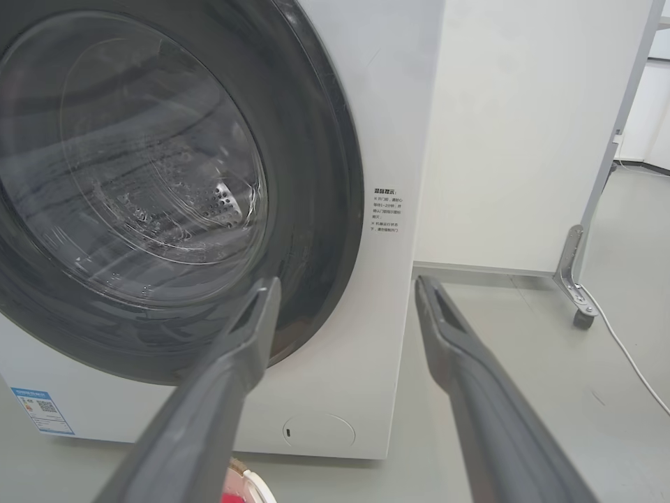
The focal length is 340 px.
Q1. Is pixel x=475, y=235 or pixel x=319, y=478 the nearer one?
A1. pixel x=319, y=478

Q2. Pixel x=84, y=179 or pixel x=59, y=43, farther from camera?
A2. pixel x=84, y=179

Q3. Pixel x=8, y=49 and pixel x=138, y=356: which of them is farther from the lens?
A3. pixel x=138, y=356

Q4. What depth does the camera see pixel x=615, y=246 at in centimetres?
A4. approximately 138.3 centimetres

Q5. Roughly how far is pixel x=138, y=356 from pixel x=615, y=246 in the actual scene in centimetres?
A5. approximately 174.5 centimetres

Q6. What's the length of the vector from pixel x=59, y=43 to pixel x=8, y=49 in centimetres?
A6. approximately 4.8 centimetres

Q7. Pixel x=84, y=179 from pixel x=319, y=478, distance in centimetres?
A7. approximately 56.0 centimetres

